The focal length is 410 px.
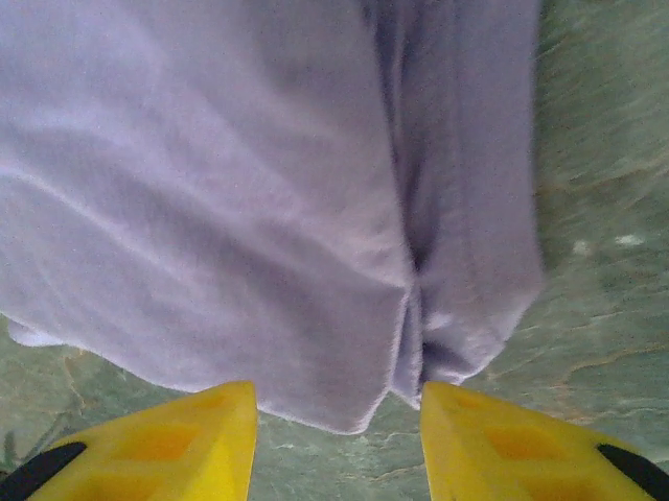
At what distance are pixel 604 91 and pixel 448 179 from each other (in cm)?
3.6

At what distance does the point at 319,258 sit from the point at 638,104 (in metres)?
0.080

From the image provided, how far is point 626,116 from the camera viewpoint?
0.269ft

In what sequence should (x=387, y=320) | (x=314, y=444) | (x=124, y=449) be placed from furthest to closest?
(x=314, y=444), (x=387, y=320), (x=124, y=449)

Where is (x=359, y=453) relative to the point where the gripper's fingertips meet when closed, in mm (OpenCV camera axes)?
(8, 53, 79)

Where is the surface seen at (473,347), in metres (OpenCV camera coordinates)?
(0.038, 0.029, 0.116)

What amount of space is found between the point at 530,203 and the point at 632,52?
0.035 meters

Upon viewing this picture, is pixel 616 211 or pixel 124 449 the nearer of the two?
pixel 124 449

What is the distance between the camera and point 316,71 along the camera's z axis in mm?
89

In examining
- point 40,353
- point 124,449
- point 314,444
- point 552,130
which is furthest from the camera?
point 40,353

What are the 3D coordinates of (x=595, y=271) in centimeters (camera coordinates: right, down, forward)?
(6.3, 0.6, 9.9)

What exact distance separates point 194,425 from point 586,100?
9.8cm

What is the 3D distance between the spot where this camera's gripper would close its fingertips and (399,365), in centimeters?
3.4

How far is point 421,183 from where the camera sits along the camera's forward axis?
0.343 feet

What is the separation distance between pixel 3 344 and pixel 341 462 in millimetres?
229

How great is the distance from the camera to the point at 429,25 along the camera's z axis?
0.285ft

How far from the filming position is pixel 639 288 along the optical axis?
97 mm

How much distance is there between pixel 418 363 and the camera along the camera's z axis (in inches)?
4.74

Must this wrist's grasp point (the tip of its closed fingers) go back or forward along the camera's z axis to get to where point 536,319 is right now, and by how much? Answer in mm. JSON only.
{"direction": "forward", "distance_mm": 18}

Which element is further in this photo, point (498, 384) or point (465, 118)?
point (498, 384)

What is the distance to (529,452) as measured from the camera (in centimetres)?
7.1

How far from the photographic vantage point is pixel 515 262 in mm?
105

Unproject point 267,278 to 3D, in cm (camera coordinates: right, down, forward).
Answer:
(-2.2, 0.9, 12.4)

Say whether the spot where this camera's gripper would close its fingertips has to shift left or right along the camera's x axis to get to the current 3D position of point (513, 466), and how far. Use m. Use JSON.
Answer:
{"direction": "right", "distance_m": 0.025}

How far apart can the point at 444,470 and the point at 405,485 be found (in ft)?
0.378

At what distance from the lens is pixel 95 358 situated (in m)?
0.219
